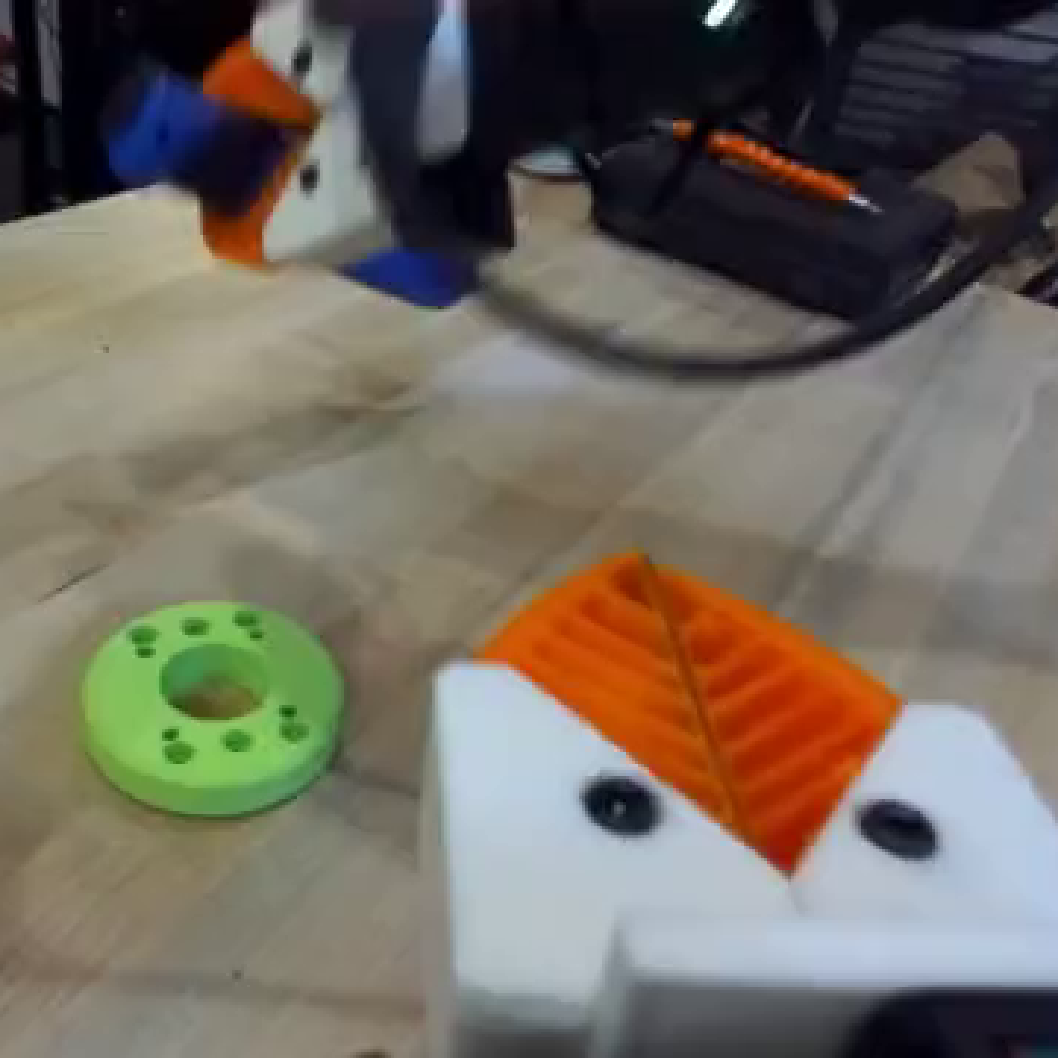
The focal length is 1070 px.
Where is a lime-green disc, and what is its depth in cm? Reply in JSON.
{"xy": [210, 677], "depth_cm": 38.9}
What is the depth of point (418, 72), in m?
0.318
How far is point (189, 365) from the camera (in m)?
0.590
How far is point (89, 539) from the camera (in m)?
0.457
